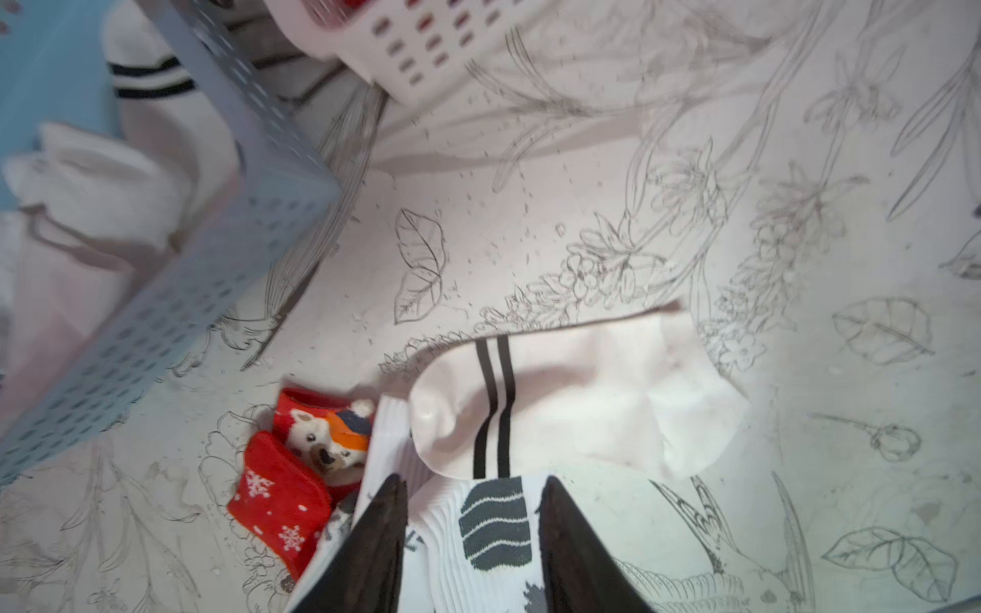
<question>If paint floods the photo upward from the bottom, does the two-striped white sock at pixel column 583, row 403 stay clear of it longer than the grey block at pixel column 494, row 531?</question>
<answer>yes</answer>
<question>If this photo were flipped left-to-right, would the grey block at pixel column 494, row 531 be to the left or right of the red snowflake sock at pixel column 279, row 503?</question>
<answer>left</answer>
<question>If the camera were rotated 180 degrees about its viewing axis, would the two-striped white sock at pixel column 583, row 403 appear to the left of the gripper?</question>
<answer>yes</answer>
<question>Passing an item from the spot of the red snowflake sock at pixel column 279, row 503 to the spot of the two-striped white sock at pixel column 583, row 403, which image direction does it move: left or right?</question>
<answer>right</answer>
